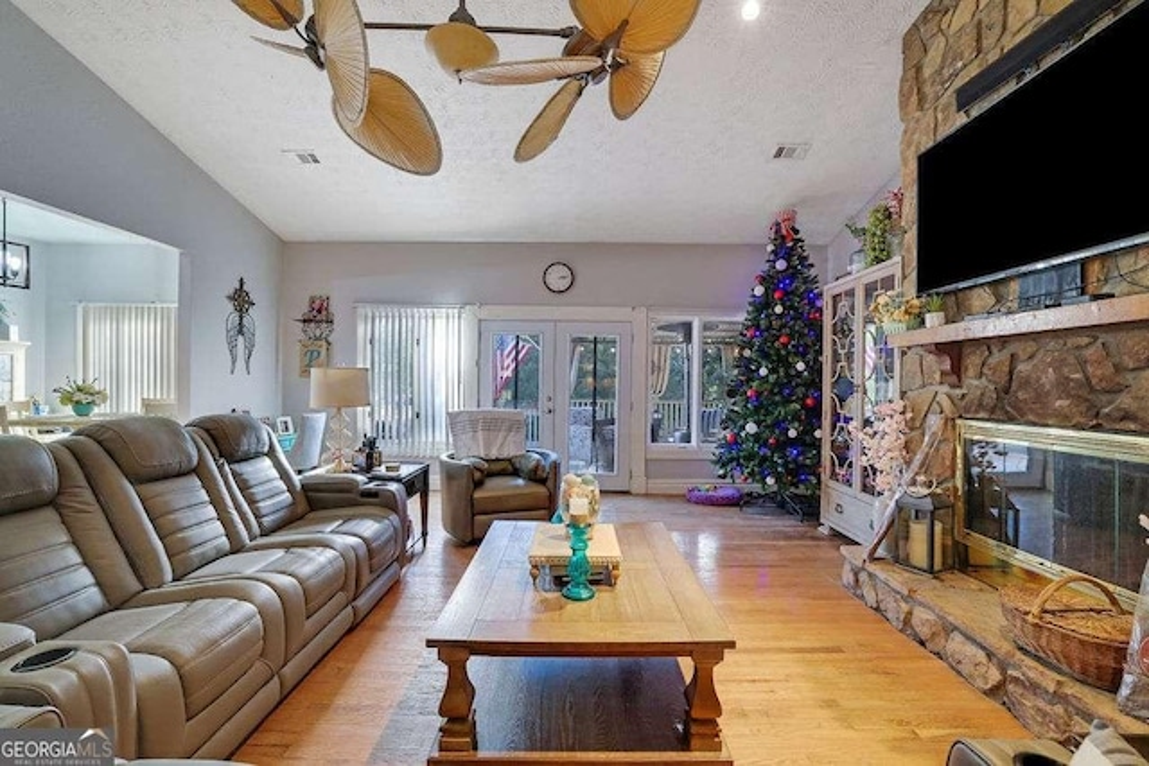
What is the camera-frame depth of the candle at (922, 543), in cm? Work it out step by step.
Opposite edges: (925, 519), (925, 571)
Real size across the view ≈ 28.0 cm
Size in pixels = 571 - 519 = 52 px
Focal length ≈ 600 px
Distance = focal length · real size / size in pixels = 600 · 28.0 / 52 = 323.1 cm
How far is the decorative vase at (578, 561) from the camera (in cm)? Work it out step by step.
Opposite edges: (578, 522), (578, 601)
Real size across the view ≈ 30.2 cm
Size in pixels = 601 - 522 = 79 px
Distance = focal length · real size / size in pixels = 600 · 30.2 / 79 = 229.4 cm
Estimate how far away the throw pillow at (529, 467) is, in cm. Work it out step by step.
Opposite edges: (512, 466), (546, 466)
Real size across the view ≈ 27.4 cm
Size in pixels = 546 - 512 = 34 px
Distance = focal length · real size / size in pixels = 600 · 27.4 / 34 = 483.5 cm
